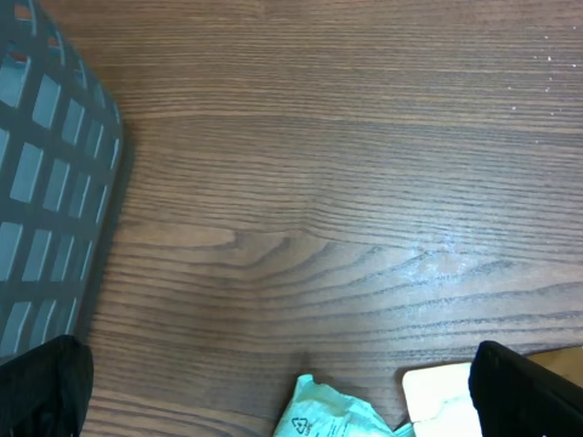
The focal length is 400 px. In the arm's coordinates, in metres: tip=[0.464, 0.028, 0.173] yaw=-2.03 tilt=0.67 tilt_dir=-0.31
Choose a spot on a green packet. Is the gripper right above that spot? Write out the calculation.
Green packet: at (327, 413)
Spot straight below the gripper: (306, 322)
Error right in the picture ≈ 0.013 m
Error up in the picture ≈ -0.051 m
Picture right, in the arm's axes = (cos(yaw), sin(yaw)) = (cos(-2.03), sin(-2.03)) = (-0.443, -0.896)
Picture up, in the arm's axes = (-sin(yaw), cos(yaw)) = (0.896, -0.443)
Move = error right × picture right + error up × picture up = 0.013 × (-0.443, -0.896) + (-0.051) × (0.896, -0.443) = (-0.051, 0.011) m
Goal = tip + move = (0.464, 0.028) + (-0.051, 0.011) = (0.413, 0.039) m
Length of the move = √((-0.051)² + 0.011²) = 0.052 m
Lined up (within 0.02 m)? 0.052 ≥ 0.02, so no
